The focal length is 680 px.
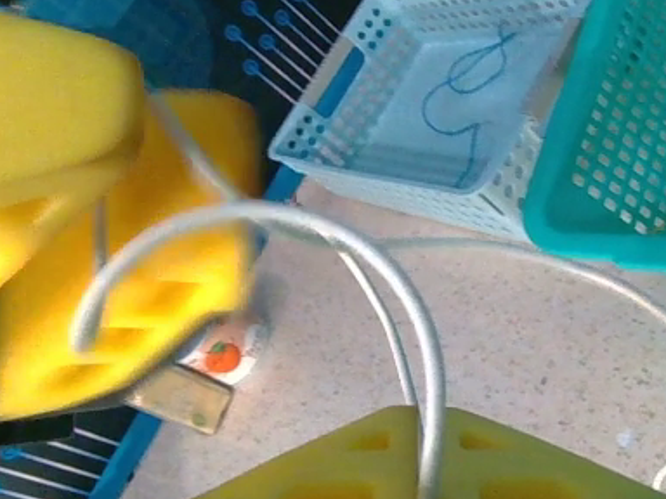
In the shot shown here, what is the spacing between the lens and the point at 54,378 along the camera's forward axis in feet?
0.36

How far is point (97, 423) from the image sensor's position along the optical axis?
2.485 ft

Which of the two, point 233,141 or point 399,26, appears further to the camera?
point 399,26

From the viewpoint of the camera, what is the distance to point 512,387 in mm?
425

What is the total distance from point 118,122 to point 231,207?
0.65 inches

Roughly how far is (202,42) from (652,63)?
0.51 m

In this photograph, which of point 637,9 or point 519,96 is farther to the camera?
point 519,96

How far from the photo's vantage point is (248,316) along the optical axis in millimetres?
649

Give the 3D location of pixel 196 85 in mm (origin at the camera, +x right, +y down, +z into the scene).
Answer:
(-148, -181, 757)

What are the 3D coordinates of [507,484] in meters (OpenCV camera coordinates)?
(0.019, 0.025, 0.072)

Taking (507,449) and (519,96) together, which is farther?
(519,96)

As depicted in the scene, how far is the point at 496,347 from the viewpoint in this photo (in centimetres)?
44.9

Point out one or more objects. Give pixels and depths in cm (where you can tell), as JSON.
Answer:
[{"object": "grey-blue cable", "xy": [470, 78]}, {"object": "teal basket", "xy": [640, 66], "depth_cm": 37.9}, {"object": "pale basket", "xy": [380, 125], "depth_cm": 68.3}, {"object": "white cable", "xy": [262, 217]}]

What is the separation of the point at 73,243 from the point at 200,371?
54.0 cm

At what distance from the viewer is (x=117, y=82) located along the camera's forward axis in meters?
0.08

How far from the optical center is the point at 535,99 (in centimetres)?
41.0

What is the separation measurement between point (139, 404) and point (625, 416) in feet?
1.28

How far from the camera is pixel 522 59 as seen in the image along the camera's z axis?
56.3 cm
